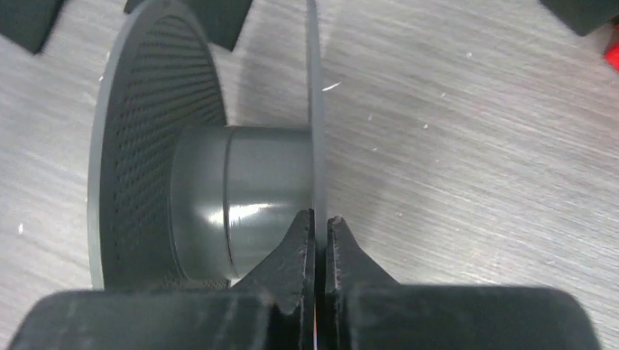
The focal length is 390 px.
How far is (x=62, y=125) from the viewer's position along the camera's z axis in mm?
345

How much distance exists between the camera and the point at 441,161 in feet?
0.966

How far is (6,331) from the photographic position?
1.164 feet

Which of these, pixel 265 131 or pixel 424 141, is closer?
pixel 265 131

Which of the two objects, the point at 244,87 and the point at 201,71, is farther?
the point at 244,87

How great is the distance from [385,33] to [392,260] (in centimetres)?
17.6

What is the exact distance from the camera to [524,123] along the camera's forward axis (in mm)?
284

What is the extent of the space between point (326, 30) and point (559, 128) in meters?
0.193

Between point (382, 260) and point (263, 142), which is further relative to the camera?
point (382, 260)

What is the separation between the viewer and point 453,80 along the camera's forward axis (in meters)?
0.293

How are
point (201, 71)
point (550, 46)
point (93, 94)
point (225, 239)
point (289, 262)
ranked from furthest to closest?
1. point (93, 94)
2. point (550, 46)
3. point (201, 71)
4. point (225, 239)
5. point (289, 262)

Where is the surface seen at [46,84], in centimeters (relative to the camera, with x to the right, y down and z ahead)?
(-22.7, -7.8, 34.7)

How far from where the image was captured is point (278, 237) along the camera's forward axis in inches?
6.73

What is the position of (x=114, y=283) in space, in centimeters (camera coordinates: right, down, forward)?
(-5.9, 3.3, 12.0)

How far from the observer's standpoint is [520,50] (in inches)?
11.20

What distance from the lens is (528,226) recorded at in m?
0.284

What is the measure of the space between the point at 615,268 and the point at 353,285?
296mm

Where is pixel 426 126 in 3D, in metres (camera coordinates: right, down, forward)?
(0.090, -0.037, 0.296)

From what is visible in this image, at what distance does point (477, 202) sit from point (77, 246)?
33.4 cm

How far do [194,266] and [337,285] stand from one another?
10.8 cm

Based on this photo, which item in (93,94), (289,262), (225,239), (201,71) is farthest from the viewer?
(93,94)

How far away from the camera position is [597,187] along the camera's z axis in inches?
10.87

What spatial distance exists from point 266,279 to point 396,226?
22.9 cm
